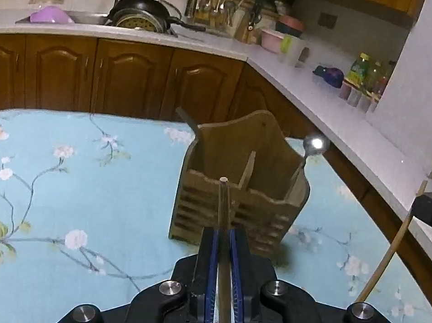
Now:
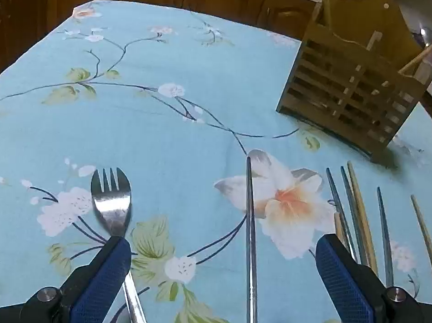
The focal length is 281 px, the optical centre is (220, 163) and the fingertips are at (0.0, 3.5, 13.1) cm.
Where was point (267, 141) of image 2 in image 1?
[160, 278]
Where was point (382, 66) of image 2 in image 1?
[254, 199]
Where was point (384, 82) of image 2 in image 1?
[259, 211]
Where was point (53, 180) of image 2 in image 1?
out of view
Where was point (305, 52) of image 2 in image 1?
[181, 196]
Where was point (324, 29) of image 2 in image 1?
[197, 176]
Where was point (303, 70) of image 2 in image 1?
[183, 208]
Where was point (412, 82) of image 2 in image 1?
[285, 206]
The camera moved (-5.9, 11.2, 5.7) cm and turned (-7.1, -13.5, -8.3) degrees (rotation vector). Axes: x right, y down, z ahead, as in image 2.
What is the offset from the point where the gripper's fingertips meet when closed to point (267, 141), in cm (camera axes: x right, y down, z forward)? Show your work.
In image 1: (160, 278)
Lens distortion: too large to triangulate
Depth by eye ~ 27.7 cm
Right of the camera = (x - centre x) * depth / focal length = (267 - 220) * 27.7 / 281 = 4.6 cm
Down from the camera = (y - centre y) * depth / focal length = (141 - 163) * 27.7 / 281 = -2.2 cm
Offset = (right, down, depth) - fingertips = (4.6, -2.2, 27.7) - (0.0, 3.5, 13.1) = (4.6, -5.7, 14.6) cm
Between the fingers? no
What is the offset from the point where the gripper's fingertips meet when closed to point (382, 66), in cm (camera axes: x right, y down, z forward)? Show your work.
In image 1: (254, 199)
Lens distortion: too large to triangulate
Depth by eye ~ 24.2 cm
Right of the camera ~ 16.7 cm
Down from the camera ~ -10.1 cm
Offset = (right, down, depth) - fingertips = (16.7, -10.1, 24.2) - (0.0, 3.5, 13.1) = (16.7, -13.6, 11.1) cm
Between the fingers? no
